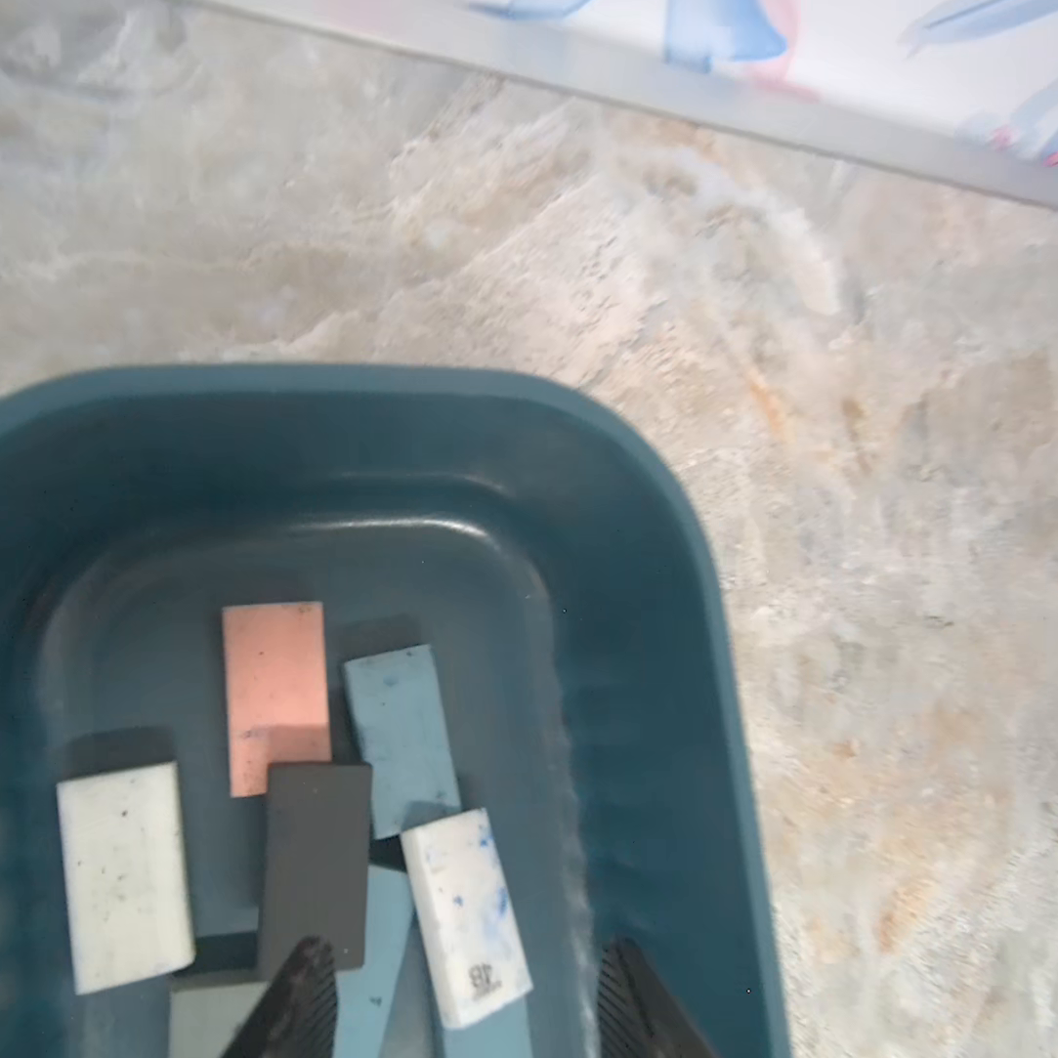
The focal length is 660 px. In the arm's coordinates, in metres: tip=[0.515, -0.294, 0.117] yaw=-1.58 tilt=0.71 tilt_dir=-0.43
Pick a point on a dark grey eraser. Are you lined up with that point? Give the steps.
Dark grey eraser: pixel (314, 867)
Spot straight below the gripper: (377, 861)
Gap right in the image ≈ -0.015 m
Gap up in the image ≈ 0.000 m
Image right, in the arm's axes = (cos(yaw), sin(yaw)) = (cos(-1.58), sin(-1.58)) = (-0.009, -1.000)
Image up, in the arm's axes = (-sin(yaw), cos(yaw)) = (1.000, -0.009)
Move = gap right × image right + gap up × image up = -0.015 × (-0.009, -1.000) + 0.000 × (1.000, -0.009) = (0.000, 0.015) m
Goal = tip + move = (0.515, -0.294) + (0.000, 0.015) = (0.515, -0.279) m
Distance to move = √(0.000² + 0.015²) = 0.015 m
Lined up (within 0.02 m)? 0.015 < 0.02, so yes
